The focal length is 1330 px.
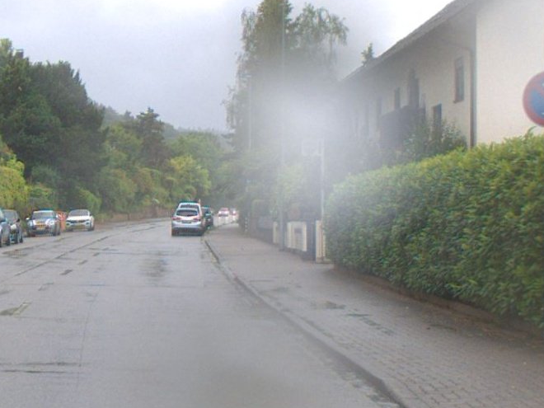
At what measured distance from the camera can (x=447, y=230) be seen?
19.7 m

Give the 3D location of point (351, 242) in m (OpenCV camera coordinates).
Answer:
(1.68, 0.79, 28.84)

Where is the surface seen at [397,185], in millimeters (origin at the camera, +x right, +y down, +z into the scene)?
(2139, -310, 23436)

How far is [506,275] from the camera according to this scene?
16.8m

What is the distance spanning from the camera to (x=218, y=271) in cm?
2999

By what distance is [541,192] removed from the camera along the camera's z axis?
50.4 ft

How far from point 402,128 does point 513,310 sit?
1165 inches

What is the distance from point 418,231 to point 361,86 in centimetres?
3819

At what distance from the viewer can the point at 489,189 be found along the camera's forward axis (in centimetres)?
1716

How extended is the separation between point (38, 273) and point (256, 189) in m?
41.4

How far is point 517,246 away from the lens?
53.8 feet

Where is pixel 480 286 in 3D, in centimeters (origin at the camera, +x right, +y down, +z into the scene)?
(272, 103, 1798)

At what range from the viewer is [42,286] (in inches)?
955

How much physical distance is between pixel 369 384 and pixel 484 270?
577 centimetres

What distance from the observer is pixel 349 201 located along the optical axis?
28500 mm

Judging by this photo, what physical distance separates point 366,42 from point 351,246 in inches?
1696

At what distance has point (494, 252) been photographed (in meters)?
17.1
